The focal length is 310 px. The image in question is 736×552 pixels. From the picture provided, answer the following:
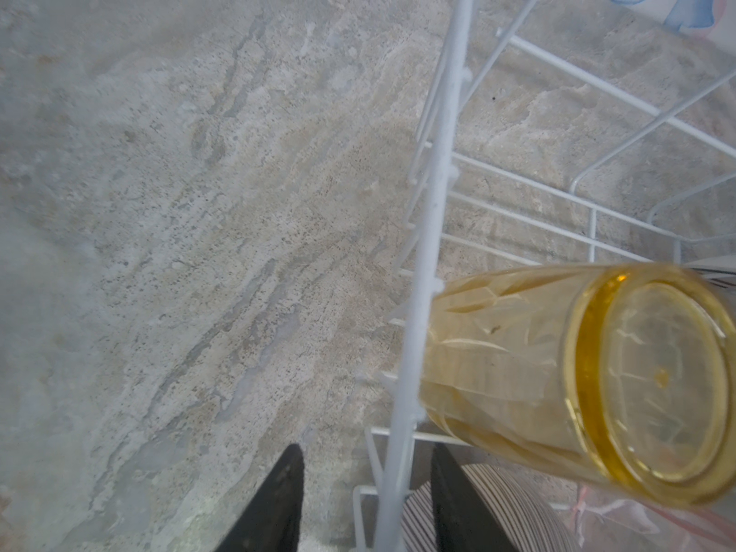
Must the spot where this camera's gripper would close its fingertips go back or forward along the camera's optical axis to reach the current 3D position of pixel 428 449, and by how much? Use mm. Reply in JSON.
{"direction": "forward", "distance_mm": 87}

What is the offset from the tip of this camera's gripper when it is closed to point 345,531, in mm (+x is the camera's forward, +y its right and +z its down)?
(68, -11, 74)

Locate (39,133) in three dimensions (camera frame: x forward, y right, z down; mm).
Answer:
(152, -160, -65)

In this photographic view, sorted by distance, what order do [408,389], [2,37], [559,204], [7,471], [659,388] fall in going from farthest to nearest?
1. [559,204]
2. [2,37]
3. [7,471]
4. [659,388]
5. [408,389]

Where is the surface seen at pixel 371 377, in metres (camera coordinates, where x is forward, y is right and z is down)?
(0.177, 0.002, 0.055)

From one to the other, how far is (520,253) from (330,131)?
15.1 centimetres

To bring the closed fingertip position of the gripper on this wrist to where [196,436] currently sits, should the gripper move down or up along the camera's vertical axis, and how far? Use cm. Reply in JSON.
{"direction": "down", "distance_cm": 2.1}

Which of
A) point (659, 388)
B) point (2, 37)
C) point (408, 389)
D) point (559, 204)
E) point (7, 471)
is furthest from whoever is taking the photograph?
point (559, 204)

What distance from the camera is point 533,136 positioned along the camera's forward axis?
239mm

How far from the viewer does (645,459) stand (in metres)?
0.081

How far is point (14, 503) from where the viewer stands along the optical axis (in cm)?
12.8

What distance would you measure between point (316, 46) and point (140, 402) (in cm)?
21.4

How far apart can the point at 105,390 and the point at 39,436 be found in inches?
1.13

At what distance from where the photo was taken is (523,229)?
224mm

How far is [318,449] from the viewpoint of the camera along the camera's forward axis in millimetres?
164

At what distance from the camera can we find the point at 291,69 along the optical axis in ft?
0.633

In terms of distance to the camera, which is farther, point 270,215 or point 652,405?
point 270,215

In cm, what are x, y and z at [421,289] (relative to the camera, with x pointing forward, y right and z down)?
(6.8, 1.2, 0.3)

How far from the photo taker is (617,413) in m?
0.079

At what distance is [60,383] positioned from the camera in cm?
13.9

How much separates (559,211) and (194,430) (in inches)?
10.71

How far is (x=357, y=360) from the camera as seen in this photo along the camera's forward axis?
0.580 feet

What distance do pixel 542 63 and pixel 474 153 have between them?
4.21 inches

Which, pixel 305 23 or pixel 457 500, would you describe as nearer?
pixel 457 500

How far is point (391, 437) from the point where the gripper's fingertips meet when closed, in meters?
0.034

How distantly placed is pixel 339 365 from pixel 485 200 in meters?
0.146
